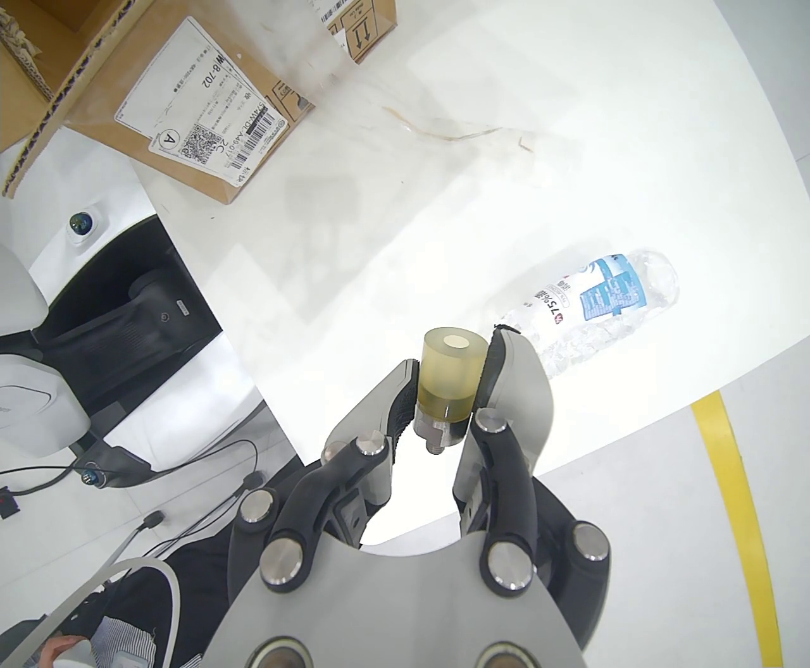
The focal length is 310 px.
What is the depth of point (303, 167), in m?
0.302
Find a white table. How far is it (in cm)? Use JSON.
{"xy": [443, 158], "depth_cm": 29.0}
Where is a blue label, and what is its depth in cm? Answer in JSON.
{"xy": [595, 310], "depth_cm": 24.6}
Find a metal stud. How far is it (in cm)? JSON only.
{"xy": [445, 380], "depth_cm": 10.6}
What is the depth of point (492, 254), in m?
0.298
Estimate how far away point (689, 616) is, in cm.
93.5
